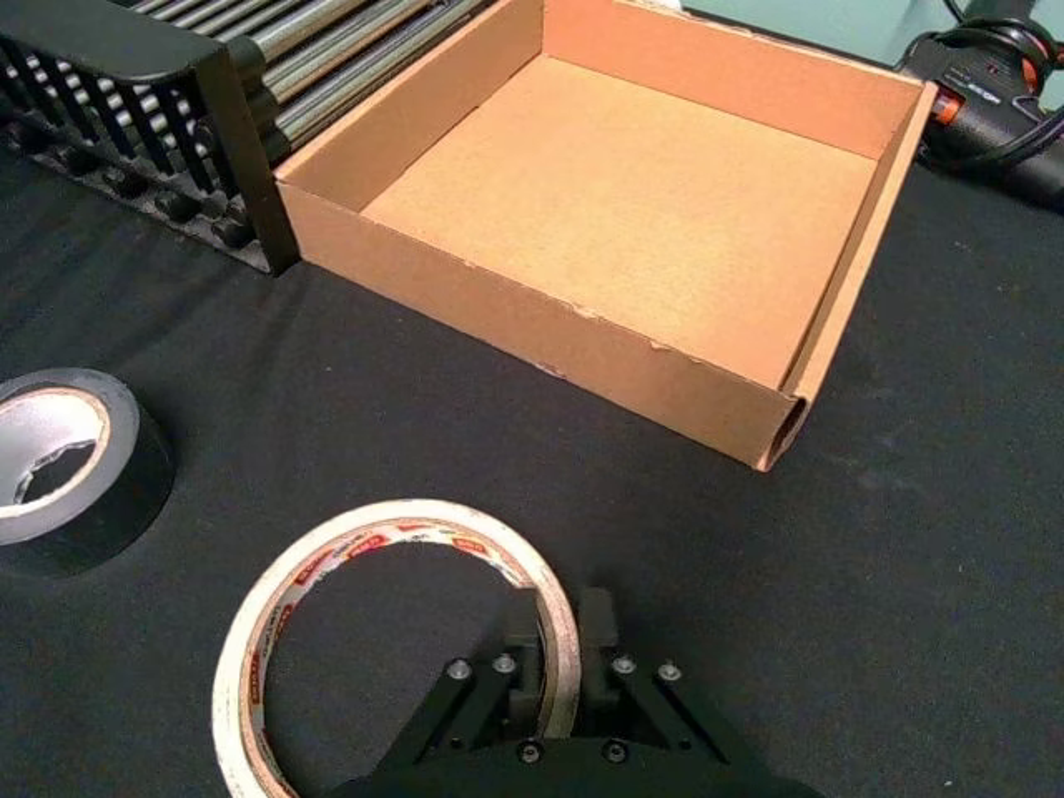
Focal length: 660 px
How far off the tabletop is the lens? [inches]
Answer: 7.3 inches
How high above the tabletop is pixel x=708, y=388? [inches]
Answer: 1.1 inches
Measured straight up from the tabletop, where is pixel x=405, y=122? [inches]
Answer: 0.9 inches
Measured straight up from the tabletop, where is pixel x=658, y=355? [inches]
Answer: 1.3 inches
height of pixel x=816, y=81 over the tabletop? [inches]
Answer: 1.1 inches
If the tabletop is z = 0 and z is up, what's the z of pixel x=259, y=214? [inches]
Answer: 1.2 inches
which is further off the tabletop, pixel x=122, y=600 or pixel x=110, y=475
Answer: pixel x=110, y=475
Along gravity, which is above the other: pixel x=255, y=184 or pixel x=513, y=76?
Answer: pixel x=255, y=184
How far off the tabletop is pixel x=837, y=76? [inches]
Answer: 1.2 inches
